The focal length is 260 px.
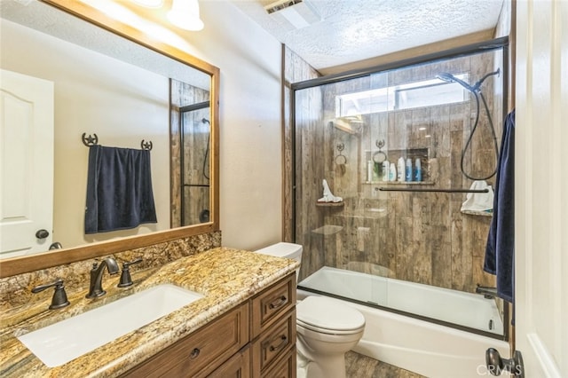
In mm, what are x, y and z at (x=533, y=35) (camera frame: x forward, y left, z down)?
(571, -540, -331)

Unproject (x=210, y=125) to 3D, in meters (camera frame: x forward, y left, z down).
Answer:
(1.61, 0.45, -0.39)

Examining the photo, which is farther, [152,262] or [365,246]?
[365,246]

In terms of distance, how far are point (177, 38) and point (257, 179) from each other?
1.04 m

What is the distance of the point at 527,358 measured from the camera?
1.86 ft

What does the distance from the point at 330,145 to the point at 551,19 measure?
2.46 m

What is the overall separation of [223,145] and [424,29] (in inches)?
75.2

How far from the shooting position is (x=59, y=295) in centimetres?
87

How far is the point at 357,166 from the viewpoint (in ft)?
9.43

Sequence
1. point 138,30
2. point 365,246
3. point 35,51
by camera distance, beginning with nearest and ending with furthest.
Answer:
point 35,51
point 138,30
point 365,246

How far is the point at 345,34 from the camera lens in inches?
86.7

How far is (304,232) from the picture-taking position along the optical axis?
269 cm

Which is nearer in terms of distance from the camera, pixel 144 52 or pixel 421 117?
pixel 144 52

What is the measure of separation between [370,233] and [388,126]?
3.76 feet

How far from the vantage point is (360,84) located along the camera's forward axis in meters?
2.53

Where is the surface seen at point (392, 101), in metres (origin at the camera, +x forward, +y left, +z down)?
(2.64, -1.09, -0.87)

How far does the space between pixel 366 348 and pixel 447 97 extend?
2352 millimetres

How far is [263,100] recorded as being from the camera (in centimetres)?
210

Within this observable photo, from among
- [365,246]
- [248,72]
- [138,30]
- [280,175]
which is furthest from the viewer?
[365,246]

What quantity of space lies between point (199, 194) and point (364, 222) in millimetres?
1901

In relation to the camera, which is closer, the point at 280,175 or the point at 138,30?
the point at 138,30

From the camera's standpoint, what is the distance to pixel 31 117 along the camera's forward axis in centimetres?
92

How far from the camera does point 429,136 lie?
263 centimetres
